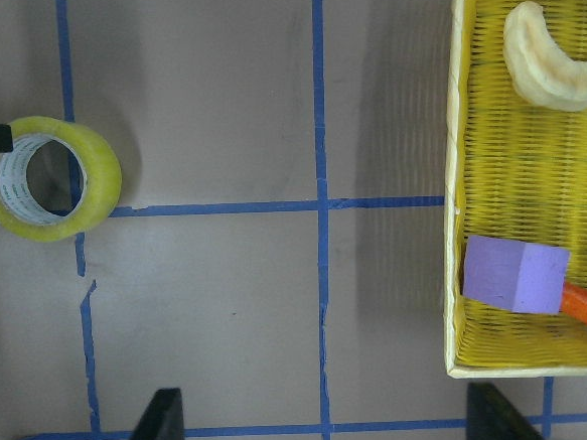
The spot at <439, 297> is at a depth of 482 mm.
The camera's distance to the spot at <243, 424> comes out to 493 mm.
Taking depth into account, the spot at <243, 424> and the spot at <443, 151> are 349 mm apart.
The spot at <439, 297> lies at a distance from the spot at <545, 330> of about 112 mm.
